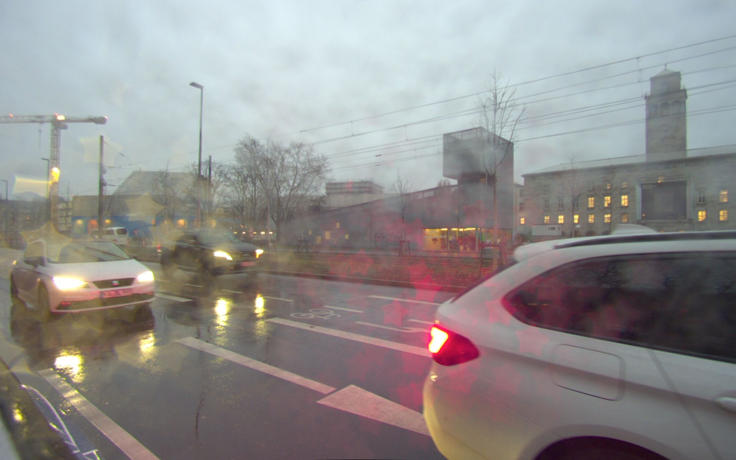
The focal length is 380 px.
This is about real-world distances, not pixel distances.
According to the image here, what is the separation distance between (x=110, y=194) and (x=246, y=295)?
23756mm

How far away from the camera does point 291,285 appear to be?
1110 centimetres

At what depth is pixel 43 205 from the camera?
43.0 meters

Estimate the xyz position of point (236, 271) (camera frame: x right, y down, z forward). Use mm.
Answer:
(-4172, 1390, 12670)

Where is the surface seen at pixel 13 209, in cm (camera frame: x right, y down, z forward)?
(-4442, -240, 4873)

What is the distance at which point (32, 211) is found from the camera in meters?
42.4

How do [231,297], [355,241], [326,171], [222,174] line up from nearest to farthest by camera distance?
[231,297] < [355,241] < [222,174] < [326,171]

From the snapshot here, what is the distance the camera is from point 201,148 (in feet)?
62.8

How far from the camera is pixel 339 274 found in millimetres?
12700

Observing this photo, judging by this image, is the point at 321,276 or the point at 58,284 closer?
the point at 58,284

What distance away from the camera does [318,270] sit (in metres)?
14.3

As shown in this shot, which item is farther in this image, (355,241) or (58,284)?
(355,241)

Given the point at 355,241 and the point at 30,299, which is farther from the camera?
the point at 355,241

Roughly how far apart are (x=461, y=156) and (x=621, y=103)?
1713 inches

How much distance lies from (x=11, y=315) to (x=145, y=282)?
9.81 feet

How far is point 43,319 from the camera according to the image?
678 centimetres

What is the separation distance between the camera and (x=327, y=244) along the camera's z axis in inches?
2295

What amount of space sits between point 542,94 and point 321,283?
10075 millimetres

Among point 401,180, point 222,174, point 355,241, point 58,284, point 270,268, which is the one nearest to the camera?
point 58,284

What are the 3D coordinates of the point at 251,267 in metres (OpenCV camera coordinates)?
(-3.70, 1.27, 12.74)

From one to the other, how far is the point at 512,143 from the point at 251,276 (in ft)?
29.9

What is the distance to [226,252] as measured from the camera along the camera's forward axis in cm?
1251

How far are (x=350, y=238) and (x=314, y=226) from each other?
27.3 ft
